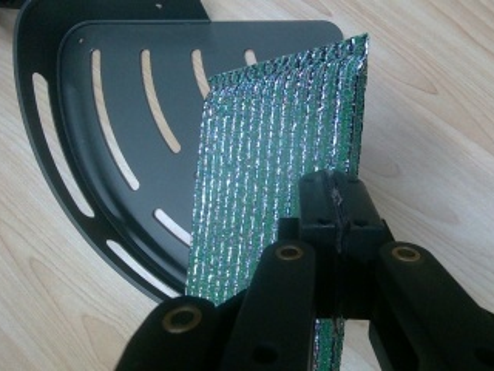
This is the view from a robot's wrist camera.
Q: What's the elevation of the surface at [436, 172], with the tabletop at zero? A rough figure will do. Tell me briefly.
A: It's 0 centimetres up.
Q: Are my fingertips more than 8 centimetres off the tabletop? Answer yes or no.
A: Yes.
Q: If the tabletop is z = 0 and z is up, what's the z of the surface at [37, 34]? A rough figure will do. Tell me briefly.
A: It's 2 centimetres up.
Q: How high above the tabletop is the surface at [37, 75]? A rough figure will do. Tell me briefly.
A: It's 2 centimetres up.
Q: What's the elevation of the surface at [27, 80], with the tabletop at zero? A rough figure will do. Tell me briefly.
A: It's 3 centimetres up.
